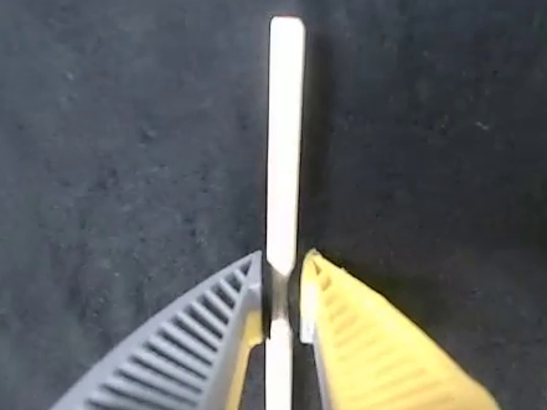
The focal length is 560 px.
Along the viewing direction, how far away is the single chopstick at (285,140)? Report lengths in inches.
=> Approximately 4.3 in.
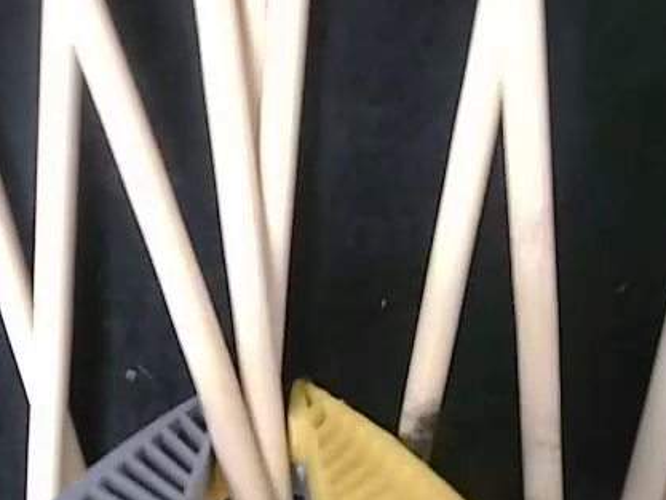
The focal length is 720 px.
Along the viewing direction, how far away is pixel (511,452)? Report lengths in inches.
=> Approximately 4.4 in.
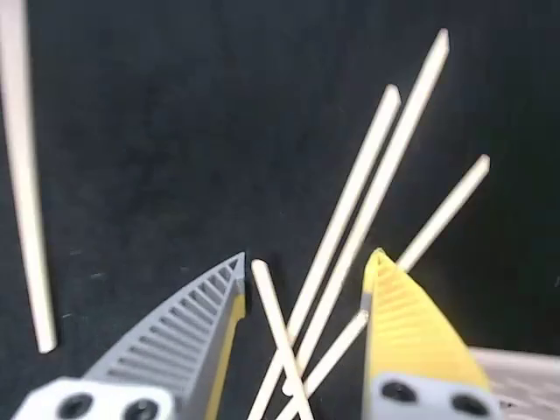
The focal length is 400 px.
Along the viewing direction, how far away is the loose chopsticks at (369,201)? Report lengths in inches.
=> Approximately 7.4 in.
